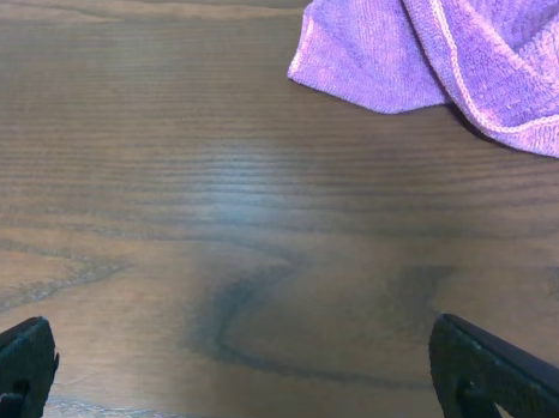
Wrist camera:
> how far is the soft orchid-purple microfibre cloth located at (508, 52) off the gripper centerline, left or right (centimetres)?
Right 13.8 centimetres.
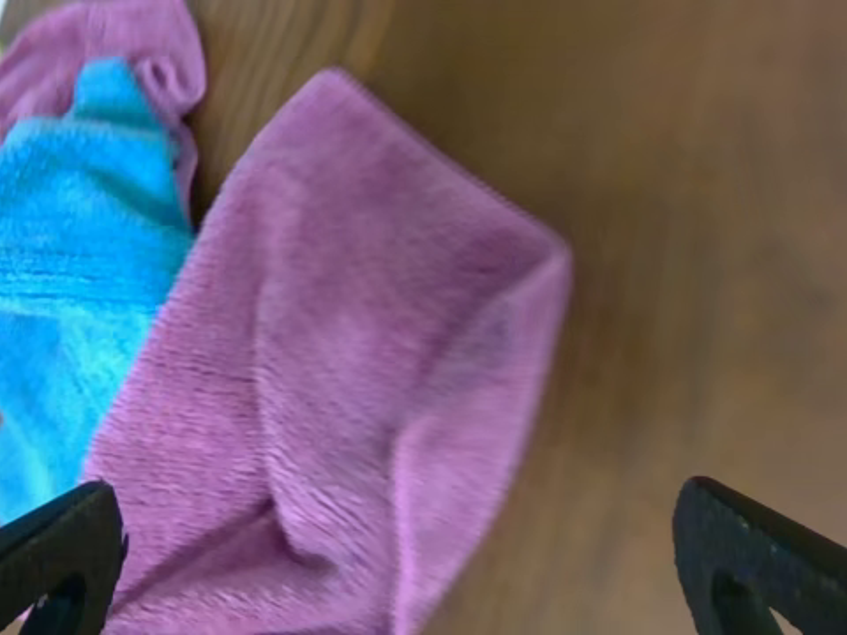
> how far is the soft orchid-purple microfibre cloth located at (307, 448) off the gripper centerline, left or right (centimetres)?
Left 2.7 centimetres.
